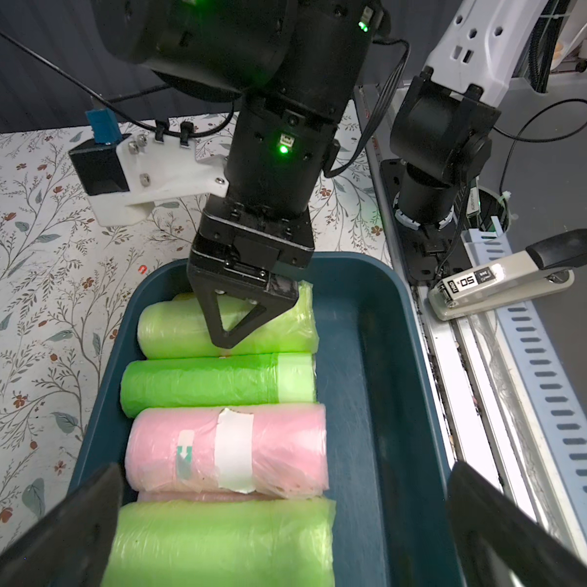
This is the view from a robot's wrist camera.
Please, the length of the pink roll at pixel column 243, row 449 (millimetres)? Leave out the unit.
128
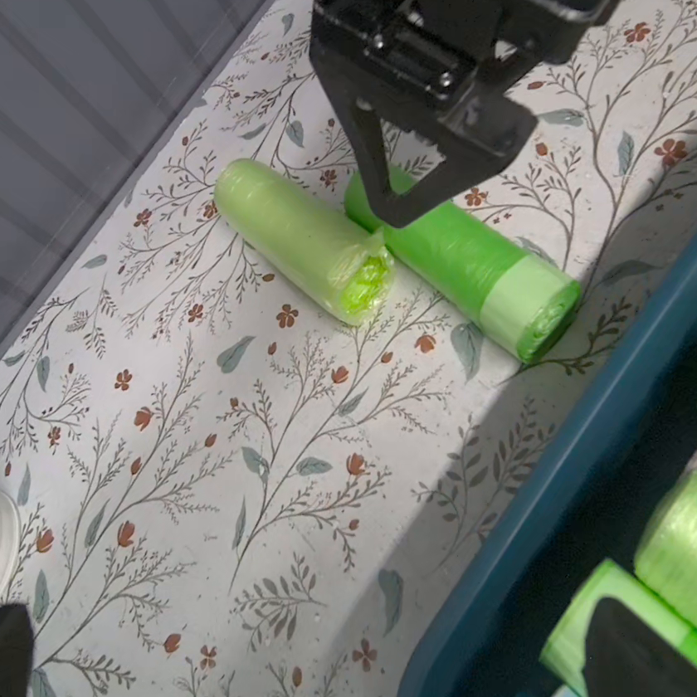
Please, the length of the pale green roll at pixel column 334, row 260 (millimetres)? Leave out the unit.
139
